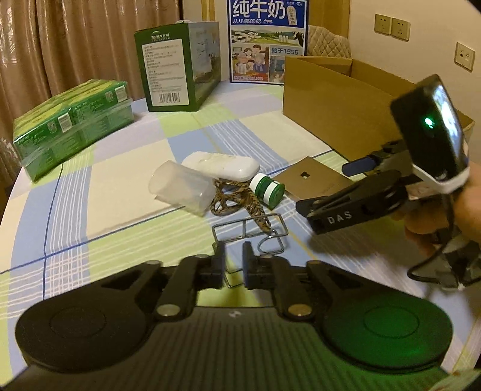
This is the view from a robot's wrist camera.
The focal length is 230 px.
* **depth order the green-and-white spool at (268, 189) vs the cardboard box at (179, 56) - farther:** the cardboard box
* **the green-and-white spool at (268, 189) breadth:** 2.6 centimetres
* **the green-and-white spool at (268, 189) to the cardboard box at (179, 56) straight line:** 33.8 centimetres
